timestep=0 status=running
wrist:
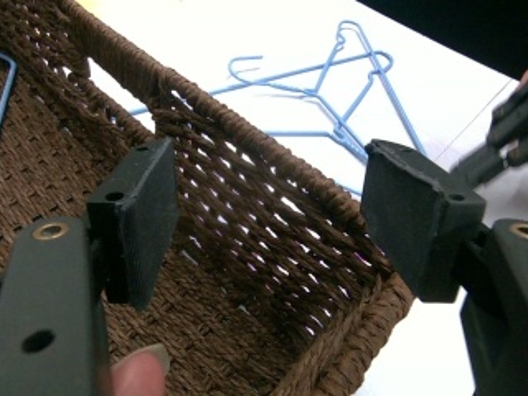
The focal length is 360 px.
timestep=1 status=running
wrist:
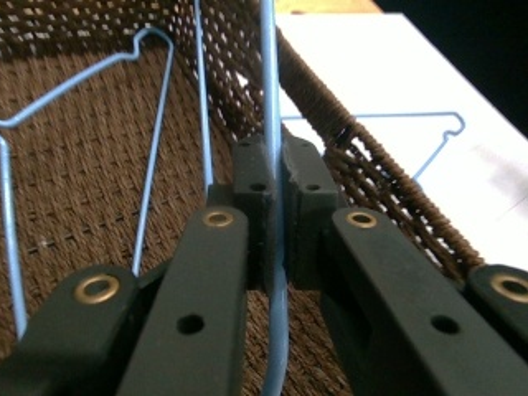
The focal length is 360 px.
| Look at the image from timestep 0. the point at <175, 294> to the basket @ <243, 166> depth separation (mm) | 47 |
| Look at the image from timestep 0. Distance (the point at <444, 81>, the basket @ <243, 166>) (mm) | 433 |
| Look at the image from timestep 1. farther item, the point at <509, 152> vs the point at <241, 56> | point at <509, 152> |
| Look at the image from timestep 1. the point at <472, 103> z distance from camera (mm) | 620 |
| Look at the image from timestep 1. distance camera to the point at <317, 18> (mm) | 558 |
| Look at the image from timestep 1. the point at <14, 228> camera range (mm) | 213 |
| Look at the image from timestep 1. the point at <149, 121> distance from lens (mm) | 304 |
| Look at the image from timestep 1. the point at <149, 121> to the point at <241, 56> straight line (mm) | 96 |
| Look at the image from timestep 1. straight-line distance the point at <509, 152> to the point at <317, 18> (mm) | 362 |
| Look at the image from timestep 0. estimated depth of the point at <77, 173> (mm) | 255 |
